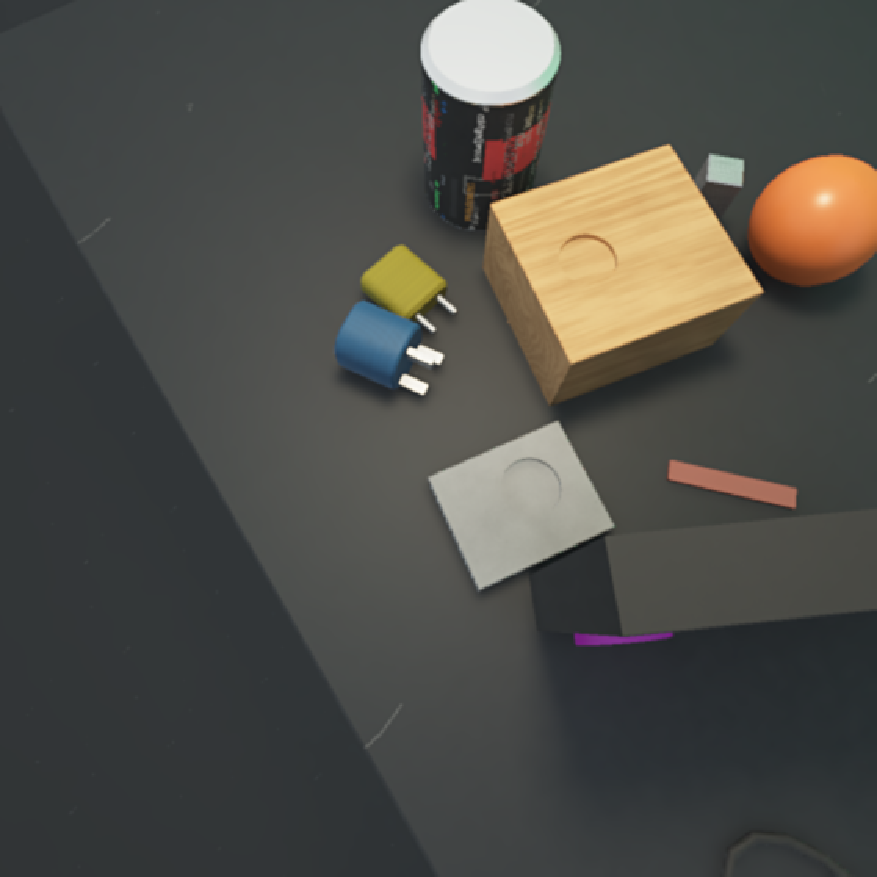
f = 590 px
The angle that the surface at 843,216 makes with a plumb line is 55°.
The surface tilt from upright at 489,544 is 90°.
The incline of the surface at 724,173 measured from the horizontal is 1°.
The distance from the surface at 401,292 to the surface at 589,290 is 11.7 cm.
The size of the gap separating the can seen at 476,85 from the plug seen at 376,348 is 8.8 cm.
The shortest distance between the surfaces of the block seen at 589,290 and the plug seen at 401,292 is 2.9 cm.
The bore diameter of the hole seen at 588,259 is 3.2 cm.
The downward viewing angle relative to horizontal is 73°.
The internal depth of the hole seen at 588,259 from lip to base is 0.3 cm.
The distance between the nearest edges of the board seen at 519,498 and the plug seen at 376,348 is 4.8 cm.
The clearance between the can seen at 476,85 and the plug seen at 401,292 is 3.7 cm.
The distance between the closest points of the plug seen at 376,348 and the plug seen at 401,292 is 0.4 cm.
